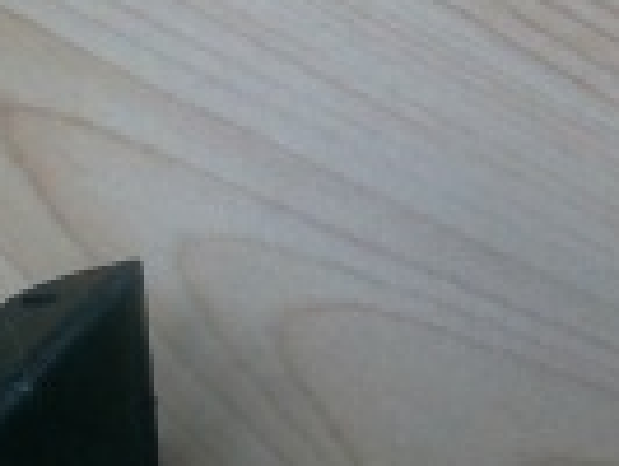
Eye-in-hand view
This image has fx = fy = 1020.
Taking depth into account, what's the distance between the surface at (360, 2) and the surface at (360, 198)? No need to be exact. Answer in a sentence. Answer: distance from the surface at (360, 2) to the surface at (360, 198) is roughly 1 inch
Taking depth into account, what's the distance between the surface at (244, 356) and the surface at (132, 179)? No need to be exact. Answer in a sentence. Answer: distance from the surface at (244, 356) to the surface at (132, 179) is roughly 1 inch
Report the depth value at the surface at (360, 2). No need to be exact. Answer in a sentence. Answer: The surface at (360, 2) has a depth from the camera of 5 inches.
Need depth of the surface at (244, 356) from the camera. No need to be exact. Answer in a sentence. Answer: By my estimate, the surface at (244, 356) is 4 inches from the camera.
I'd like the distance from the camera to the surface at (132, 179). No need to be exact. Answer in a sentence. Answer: The depth of the surface at (132, 179) is 5 inches.
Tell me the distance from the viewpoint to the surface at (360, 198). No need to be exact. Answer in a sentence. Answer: In this image, the depth of the surface at (360, 198) is roughly 5 inches.
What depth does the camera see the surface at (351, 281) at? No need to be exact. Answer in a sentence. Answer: The z-distance from the camera to the surface at (351, 281) is 4 inches.
